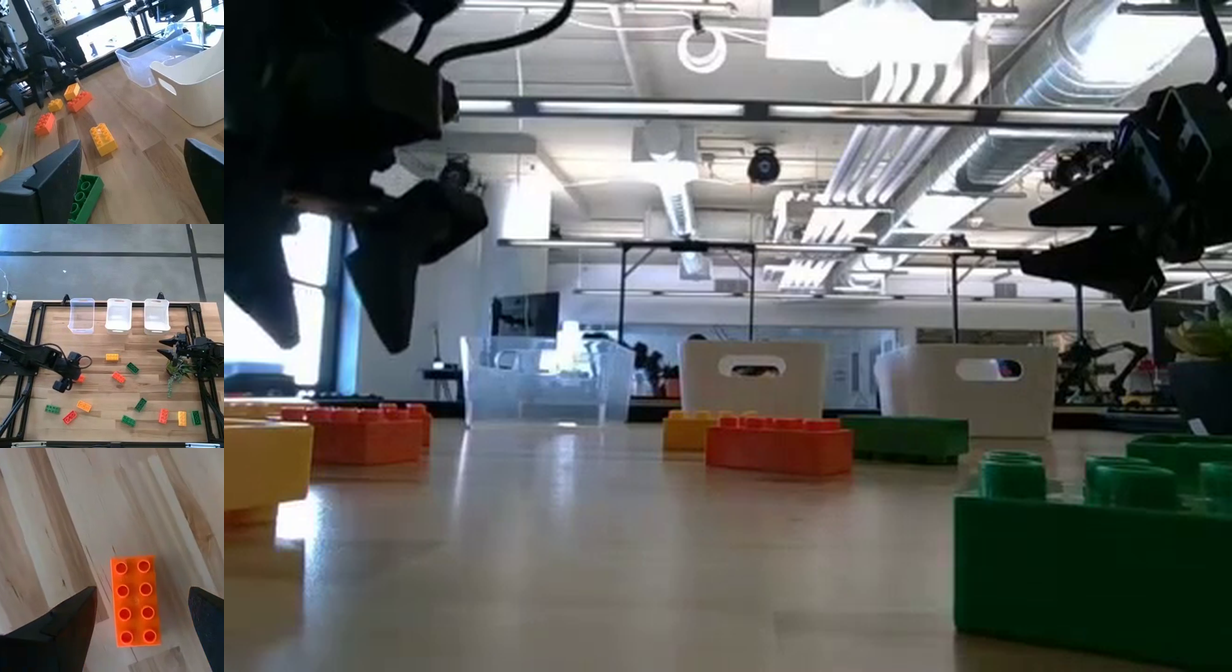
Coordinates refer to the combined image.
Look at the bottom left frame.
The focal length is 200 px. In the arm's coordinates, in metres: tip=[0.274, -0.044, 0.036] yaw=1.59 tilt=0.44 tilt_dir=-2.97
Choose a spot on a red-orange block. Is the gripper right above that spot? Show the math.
Red-orange block: pixel (136, 600)
Where the gripper would land: (146, 595)
Offset right in the picture ≈ -0.006 m
Offset up in the picture ≈ -0.004 m
Picture right, in the arm's axes = (cos(yaw), sin(yaw)) = (cos(1.59), sin(1.59)) = (-0.019, 1.000)
Picture up, in the arm's axes = (-sin(yaw), cos(yaw)) = (-1.000, -0.019)
Move = offset right × picture right + offset up × picture up = -0.006 × (-0.019, 1.000) + (-0.004) × (-1.000, -0.019) = (0.004, -0.006) m
New position = tip + move = (0.274, -0.044) + (0.004, -0.006) = (0.278, -0.050) m
Distance to move = √(0.004² + (-0.006)²) = 0.007 m
Lined up (within 0.02 m)? 0.007 < 0.02, so yes
